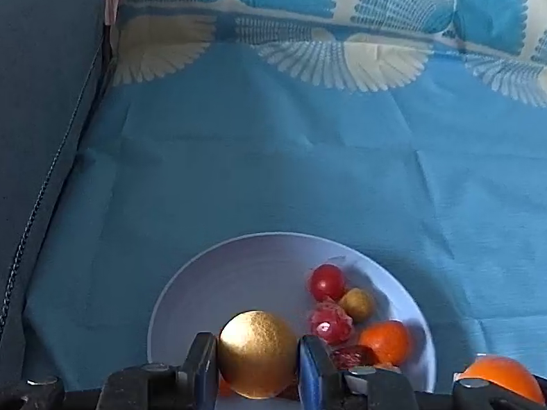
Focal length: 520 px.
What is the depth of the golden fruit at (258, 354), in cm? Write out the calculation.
Physical size ≈ 2.5 cm
Endpoints: (258, 311), (258, 399)
Apparent size = 399 − 311 = 88 px
Depth = focal length × physical size / apparent size = 520 × 2.5 / 88 = 14.8 cm
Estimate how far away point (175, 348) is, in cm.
33.3
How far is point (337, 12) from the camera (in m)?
0.634
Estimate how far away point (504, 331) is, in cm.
38.7
